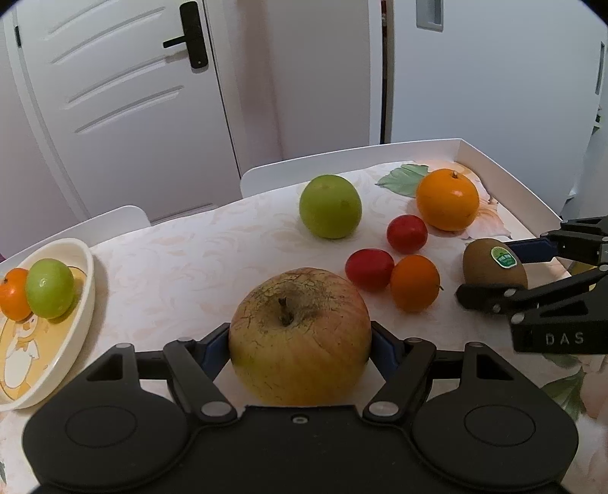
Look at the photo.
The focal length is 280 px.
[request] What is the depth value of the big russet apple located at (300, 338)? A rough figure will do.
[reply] 11 cm.
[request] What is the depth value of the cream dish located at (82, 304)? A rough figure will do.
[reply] 17 cm.
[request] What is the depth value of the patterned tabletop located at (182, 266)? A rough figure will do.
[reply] 23 cm.
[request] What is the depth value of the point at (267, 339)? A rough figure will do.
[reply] 11 cm.
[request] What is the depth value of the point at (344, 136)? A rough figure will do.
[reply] 43 cm.
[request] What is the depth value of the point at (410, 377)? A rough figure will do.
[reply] 7 cm.
